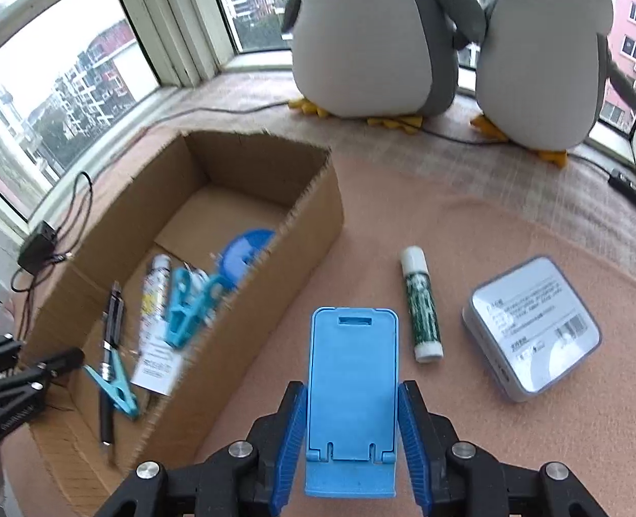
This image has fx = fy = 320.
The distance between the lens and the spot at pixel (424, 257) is 19.4 centimetres.
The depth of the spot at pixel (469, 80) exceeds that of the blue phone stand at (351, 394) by 20.9 centimetres.
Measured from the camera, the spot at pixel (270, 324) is 18.5 centimetres away.
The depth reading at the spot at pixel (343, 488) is 9.4 centimetres.
